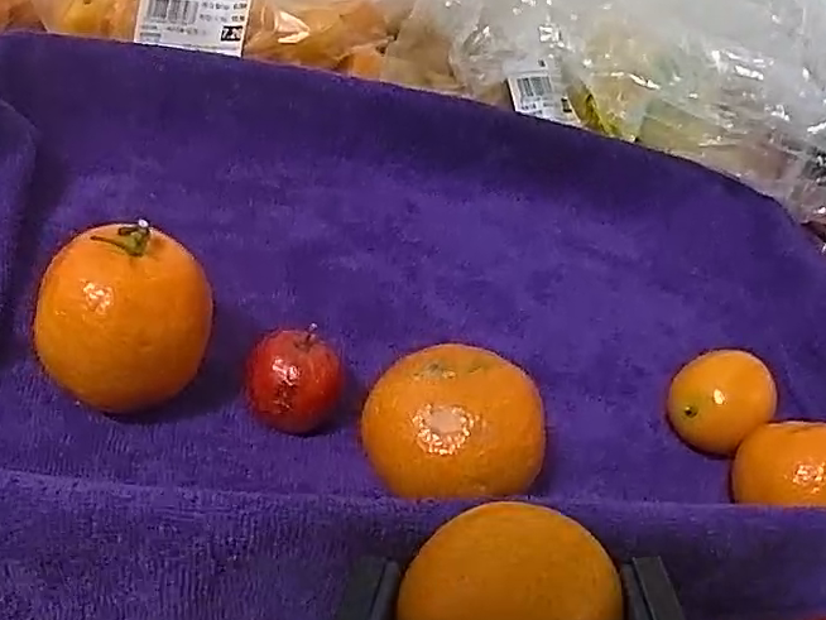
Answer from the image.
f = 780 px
Prompt: How wide does the small red fruit located at x=292, y=368 measure?
A) 0.052 metres B) 0.024 metres
Response: B

Prompt: distance from camera to the small red fruit located at x=292, y=368?
A) 0.177 metres B) 0.107 metres
Response: A

